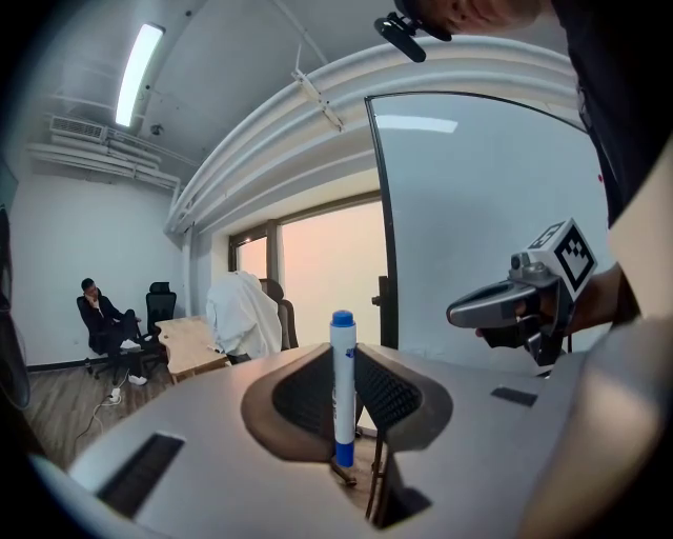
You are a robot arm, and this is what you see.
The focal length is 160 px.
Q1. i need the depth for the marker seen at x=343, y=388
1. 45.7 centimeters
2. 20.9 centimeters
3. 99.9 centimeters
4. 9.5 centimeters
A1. 4.

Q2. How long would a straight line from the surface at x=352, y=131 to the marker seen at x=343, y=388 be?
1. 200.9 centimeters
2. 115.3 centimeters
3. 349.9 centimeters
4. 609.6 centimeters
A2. 2.

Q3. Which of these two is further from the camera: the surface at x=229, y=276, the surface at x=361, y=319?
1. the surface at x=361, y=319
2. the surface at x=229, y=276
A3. 1.

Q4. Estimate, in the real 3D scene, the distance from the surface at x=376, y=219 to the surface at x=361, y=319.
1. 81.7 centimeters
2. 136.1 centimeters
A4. 1.

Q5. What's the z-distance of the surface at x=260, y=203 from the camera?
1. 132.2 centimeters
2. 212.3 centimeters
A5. 1.

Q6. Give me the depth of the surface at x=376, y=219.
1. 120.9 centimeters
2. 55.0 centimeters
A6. 1.

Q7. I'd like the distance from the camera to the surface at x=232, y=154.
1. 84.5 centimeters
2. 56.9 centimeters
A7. 1.

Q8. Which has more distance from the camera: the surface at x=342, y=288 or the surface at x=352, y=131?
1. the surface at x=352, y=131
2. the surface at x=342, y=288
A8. 2.

